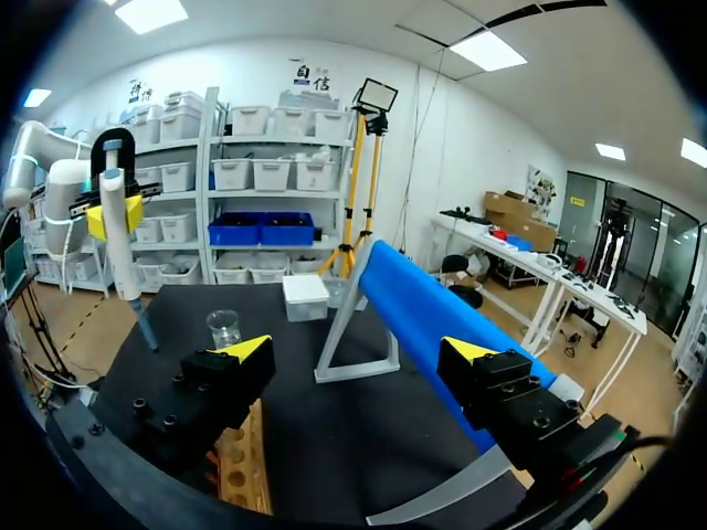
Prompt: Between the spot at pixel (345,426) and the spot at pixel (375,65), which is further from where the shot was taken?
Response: the spot at pixel (375,65)

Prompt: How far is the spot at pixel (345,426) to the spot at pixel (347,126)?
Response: roughly 1.83 m

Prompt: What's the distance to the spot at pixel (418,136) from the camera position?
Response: Estimated at 2.33 m.

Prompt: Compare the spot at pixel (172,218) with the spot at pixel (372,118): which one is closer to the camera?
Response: The spot at pixel (172,218).

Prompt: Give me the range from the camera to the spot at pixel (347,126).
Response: Approximately 1.60 m.

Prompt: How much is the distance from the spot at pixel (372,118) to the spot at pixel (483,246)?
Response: Estimated: 1.42 m.

